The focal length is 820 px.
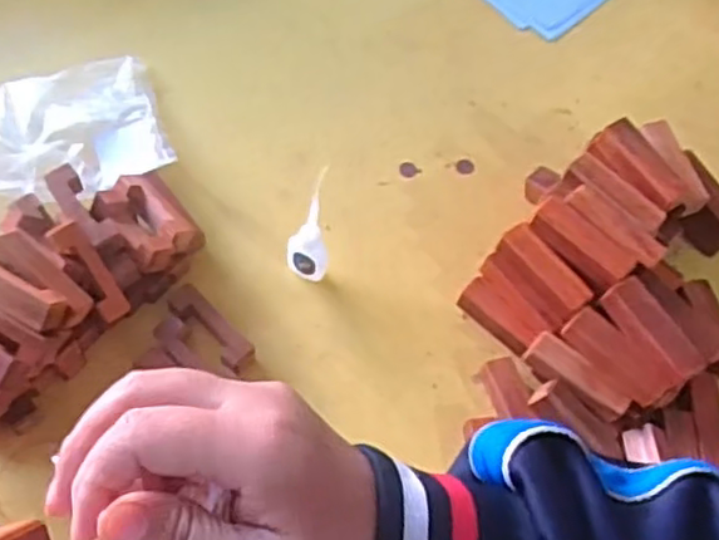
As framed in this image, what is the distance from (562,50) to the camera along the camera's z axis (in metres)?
0.794

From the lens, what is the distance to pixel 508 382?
24.19 inches

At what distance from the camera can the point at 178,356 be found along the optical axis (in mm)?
605

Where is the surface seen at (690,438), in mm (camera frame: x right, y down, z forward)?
(235, 121, 604)

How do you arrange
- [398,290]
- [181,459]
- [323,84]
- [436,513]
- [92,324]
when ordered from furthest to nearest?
[323,84]
[398,290]
[92,324]
[436,513]
[181,459]

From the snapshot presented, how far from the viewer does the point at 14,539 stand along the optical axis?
0.771 feet

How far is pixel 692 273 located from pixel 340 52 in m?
0.361

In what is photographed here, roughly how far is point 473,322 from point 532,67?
26.7cm

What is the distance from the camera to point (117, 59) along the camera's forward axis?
72.1cm

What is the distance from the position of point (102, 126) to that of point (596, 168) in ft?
1.302

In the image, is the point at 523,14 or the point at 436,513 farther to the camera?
the point at 523,14

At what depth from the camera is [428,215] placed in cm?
70.3

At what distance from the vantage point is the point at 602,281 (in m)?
0.603

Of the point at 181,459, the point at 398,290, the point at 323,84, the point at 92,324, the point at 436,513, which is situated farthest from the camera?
the point at 323,84

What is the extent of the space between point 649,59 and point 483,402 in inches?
15.00

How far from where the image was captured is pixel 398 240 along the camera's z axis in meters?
0.691

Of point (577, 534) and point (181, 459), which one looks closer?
point (181, 459)

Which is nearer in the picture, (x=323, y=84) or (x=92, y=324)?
(x=92, y=324)

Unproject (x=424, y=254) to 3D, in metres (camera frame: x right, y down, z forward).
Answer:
(0.053, -0.012, 0.687)

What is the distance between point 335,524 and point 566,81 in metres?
0.623

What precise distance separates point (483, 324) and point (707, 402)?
0.558 ft

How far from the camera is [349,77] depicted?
0.757 metres

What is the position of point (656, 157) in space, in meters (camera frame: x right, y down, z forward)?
(0.219, -0.083, 0.635)
